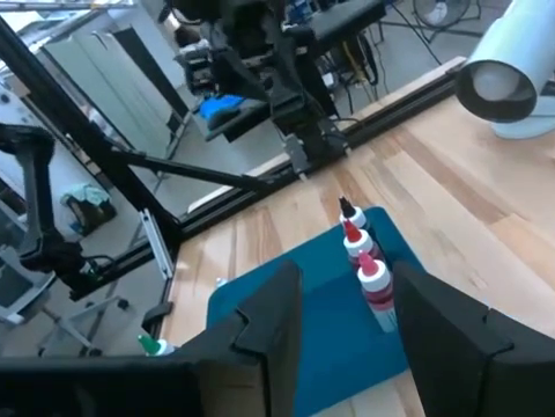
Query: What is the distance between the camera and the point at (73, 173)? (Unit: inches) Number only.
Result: 164.6
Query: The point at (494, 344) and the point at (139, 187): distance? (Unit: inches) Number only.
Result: 31.2
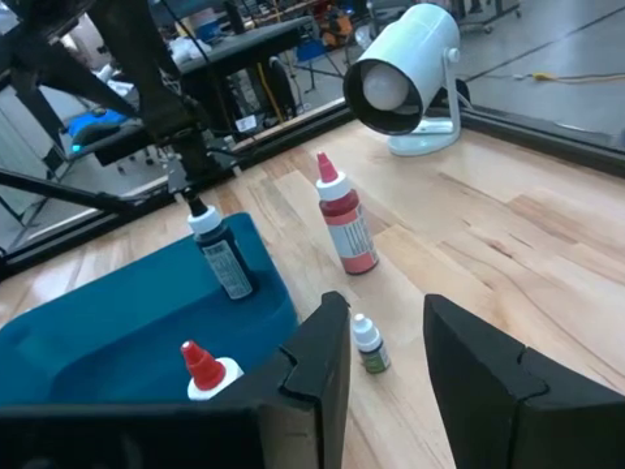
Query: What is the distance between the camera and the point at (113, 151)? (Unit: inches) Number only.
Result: 44.8
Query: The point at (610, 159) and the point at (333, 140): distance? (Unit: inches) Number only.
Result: 17.0
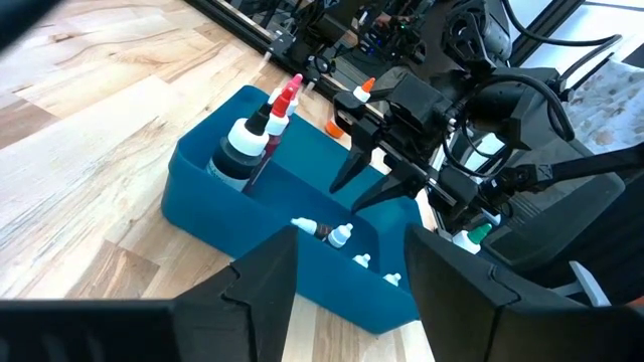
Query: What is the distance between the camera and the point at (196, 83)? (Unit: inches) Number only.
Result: 17.5
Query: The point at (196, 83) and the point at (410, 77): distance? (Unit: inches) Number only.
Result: 11.5
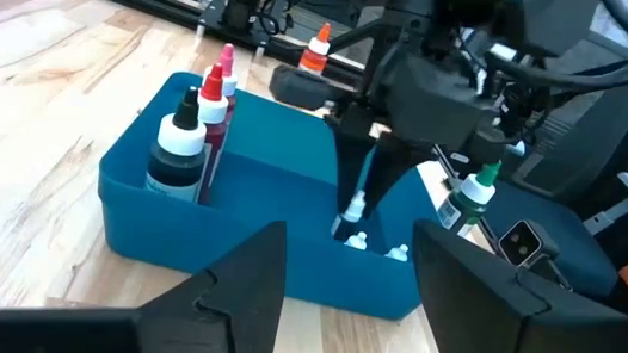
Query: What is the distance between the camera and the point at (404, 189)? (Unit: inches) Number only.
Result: 15.5
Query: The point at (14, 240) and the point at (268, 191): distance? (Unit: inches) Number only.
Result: 8.0
